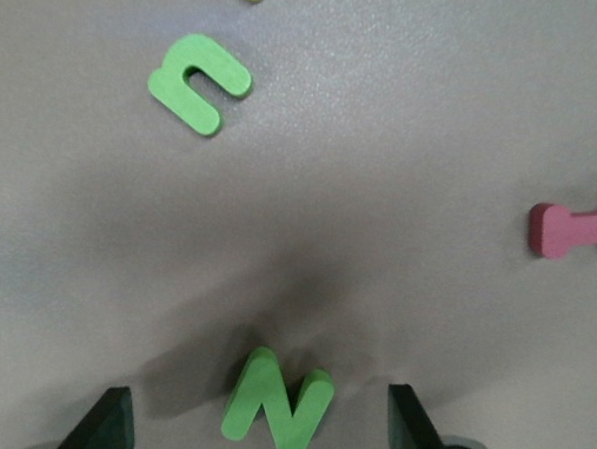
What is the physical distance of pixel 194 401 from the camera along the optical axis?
0.152m

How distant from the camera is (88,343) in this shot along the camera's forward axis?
14.7 centimetres

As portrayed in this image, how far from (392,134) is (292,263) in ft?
0.166

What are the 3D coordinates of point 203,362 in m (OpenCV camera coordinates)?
(-0.032, 0.046, 0.150)

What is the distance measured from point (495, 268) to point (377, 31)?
3.28 inches

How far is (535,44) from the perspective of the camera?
13.8cm

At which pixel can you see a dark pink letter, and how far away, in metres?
(589, 229), 0.140 metres

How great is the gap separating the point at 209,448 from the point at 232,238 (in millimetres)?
74

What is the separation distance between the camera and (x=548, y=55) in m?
0.139

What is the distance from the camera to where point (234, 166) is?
0.459 ft

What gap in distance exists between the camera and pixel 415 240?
0.146m

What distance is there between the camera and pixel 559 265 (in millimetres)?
150

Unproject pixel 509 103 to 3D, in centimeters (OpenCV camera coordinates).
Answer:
(6.5, -3.7, 14.0)

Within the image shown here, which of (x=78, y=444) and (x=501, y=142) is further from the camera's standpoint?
(x=501, y=142)

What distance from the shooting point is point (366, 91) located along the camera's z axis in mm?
138

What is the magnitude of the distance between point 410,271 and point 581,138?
0.221 ft

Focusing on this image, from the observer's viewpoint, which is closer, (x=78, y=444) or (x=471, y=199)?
(x=78, y=444)
